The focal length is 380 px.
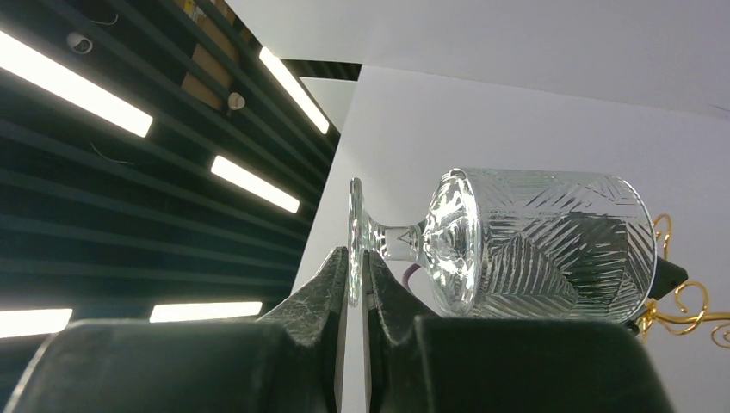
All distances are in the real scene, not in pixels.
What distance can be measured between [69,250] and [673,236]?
77.16 inches

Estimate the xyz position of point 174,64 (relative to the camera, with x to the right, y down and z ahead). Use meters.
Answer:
(-0.871, -0.654, 1.718)

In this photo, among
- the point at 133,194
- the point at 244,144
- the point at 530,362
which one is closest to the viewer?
the point at 530,362

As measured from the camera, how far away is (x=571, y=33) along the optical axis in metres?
0.66

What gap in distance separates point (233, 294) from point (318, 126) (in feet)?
4.66

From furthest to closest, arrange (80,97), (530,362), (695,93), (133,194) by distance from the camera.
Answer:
(133,194) > (80,97) > (695,93) > (530,362)

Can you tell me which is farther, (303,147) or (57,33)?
(303,147)

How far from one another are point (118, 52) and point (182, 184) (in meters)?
0.68

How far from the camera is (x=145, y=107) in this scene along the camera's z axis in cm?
164.2

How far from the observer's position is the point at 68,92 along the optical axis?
1356 mm

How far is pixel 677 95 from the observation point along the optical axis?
2.409 feet

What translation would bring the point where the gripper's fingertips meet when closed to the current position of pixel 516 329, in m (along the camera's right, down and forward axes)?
(0.017, -0.007, -0.116)

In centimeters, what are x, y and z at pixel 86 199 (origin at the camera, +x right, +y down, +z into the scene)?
(-112.2, -2.8, 150.3)

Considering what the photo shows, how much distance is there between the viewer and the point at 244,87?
2.15m

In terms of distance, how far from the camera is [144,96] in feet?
5.33

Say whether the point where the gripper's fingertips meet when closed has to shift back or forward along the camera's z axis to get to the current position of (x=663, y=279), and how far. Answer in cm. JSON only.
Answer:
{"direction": "forward", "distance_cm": 5.4}

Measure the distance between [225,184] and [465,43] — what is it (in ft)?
5.88

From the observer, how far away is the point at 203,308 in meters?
2.29

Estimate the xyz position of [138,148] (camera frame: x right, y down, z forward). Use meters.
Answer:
(-1.001, -0.257, 1.656)

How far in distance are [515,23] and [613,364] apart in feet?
2.53

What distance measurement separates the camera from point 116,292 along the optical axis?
1.74 meters

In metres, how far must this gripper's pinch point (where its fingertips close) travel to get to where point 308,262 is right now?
0.78

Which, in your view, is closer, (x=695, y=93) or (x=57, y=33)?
(x=695, y=93)

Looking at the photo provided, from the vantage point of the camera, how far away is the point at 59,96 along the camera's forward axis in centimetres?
133.7

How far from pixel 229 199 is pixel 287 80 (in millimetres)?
888

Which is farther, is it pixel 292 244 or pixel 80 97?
pixel 292 244

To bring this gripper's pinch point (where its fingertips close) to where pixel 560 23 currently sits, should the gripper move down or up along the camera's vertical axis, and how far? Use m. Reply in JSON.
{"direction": "up", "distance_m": 0.335}
